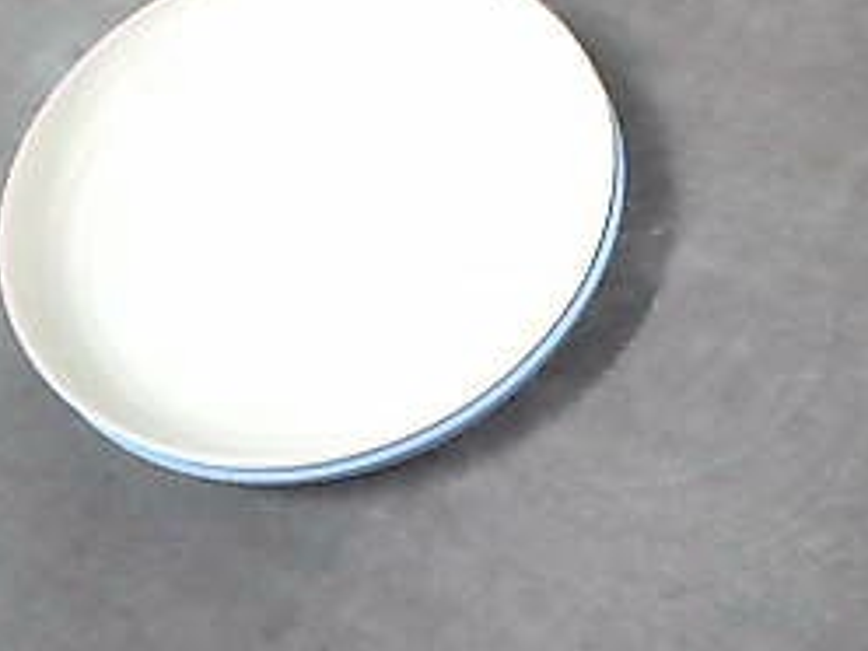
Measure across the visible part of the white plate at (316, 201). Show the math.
Physical size ≈ 20.0 cm
Edge pixels: (18, 338), (601, 89)
Size in pixels = sqrt((601 - 18)^2 + (338 - 89)^2) = 634 px
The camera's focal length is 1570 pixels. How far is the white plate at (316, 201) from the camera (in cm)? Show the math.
Depth = focal length * physical size / size in pixels = 1570 * 20.0 / 634 = 49.5 cm
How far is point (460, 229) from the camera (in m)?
0.50
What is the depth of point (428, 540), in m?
0.46
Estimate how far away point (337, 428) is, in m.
0.47
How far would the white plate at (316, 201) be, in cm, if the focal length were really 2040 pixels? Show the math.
Depth = focal length * physical size / size in pixels = 2040 * 20.0 / 634 = 64.4 cm
